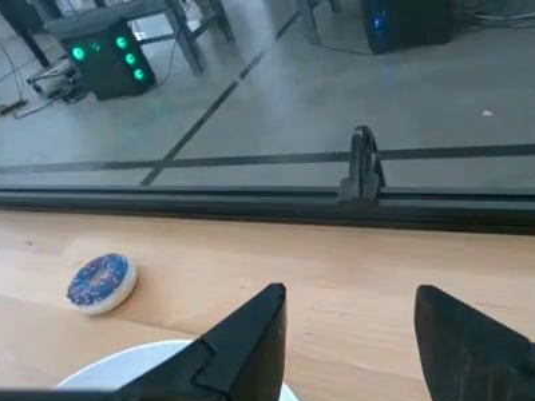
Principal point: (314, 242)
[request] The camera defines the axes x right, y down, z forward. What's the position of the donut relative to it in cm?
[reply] (-14.8, 2.9, 30.7)
